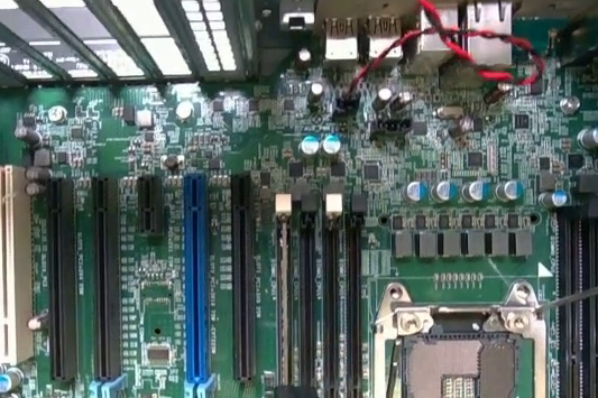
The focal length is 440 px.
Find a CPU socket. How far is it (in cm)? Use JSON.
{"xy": [459, 392], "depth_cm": 19.6}
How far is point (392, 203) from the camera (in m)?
0.198
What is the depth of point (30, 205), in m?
0.200
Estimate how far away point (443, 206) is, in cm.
19.7
